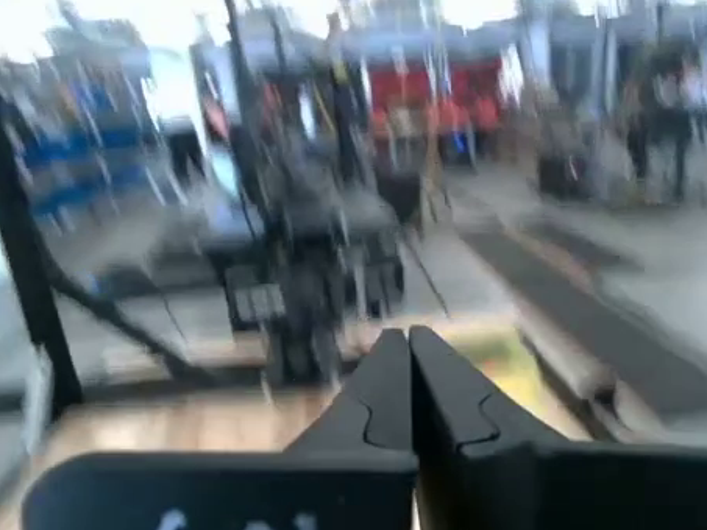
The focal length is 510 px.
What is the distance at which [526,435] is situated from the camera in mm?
63

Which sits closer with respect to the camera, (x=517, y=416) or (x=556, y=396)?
(x=517, y=416)

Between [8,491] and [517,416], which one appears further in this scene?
[8,491]

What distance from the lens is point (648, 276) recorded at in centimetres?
304.8

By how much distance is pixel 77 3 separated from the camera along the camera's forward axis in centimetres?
277.9

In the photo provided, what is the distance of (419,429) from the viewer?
8.3 cm

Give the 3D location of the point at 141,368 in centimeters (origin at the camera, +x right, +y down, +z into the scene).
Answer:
(-34.9, 17.0, 82.6)

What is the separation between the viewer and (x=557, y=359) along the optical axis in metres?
0.80

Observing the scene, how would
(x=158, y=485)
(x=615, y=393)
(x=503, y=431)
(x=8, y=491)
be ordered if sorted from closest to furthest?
1. (x=158, y=485)
2. (x=503, y=431)
3. (x=8, y=491)
4. (x=615, y=393)

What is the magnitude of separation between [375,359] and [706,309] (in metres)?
3.14

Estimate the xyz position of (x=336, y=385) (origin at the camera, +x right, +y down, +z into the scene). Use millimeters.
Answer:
(-27, 185, 777)

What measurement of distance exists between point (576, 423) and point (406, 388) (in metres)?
0.68

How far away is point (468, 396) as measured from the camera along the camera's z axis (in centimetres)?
7.3

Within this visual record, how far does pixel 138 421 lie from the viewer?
2.362 ft

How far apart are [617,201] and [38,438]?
4.65 meters

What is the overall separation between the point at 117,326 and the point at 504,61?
4.00 meters

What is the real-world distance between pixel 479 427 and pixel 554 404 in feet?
2.37

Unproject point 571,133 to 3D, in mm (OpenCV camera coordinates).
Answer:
(1806, -1091, 4189)

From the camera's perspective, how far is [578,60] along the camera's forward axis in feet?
13.12

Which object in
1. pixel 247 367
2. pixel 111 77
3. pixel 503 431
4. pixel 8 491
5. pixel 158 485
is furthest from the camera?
pixel 111 77

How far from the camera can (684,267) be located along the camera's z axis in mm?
3137

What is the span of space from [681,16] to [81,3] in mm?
4178

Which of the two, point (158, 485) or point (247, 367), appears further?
point (247, 367)
